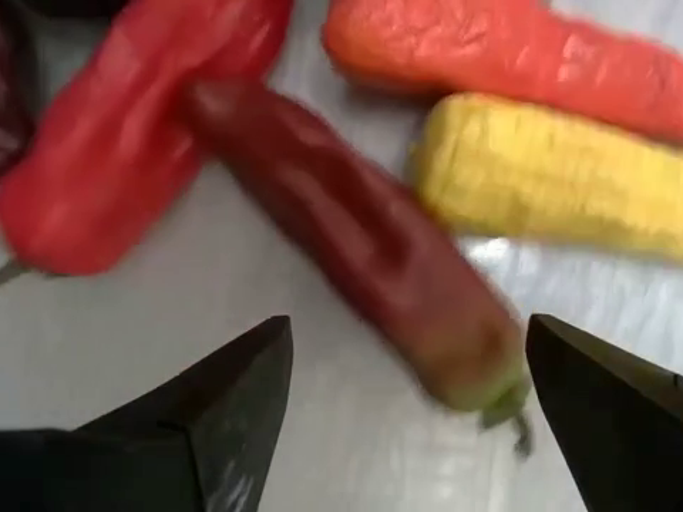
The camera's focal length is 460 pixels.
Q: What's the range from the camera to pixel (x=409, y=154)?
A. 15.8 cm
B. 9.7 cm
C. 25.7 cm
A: A.
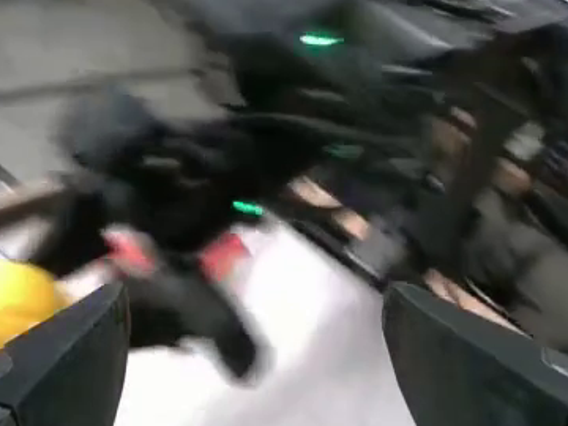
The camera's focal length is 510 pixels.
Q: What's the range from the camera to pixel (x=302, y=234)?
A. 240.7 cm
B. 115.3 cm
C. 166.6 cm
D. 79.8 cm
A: D.
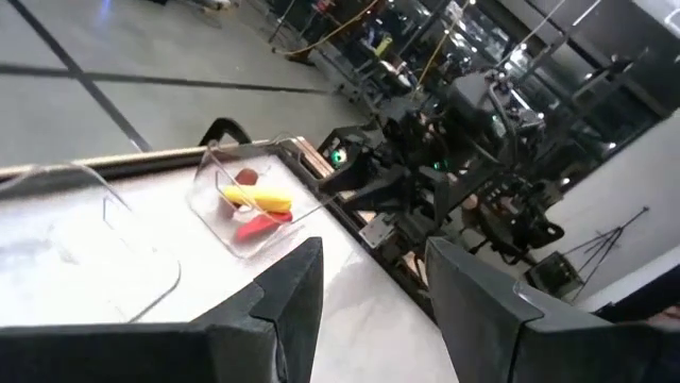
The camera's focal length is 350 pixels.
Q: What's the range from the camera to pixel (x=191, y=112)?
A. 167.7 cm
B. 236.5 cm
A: B.
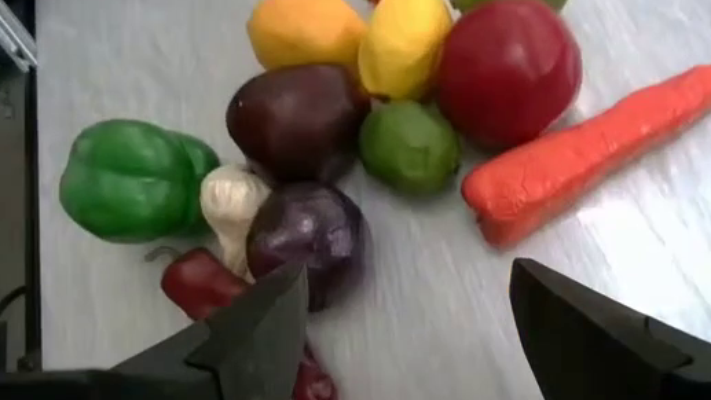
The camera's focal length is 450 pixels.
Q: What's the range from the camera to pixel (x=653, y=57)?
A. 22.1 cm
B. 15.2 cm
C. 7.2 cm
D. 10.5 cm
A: A.
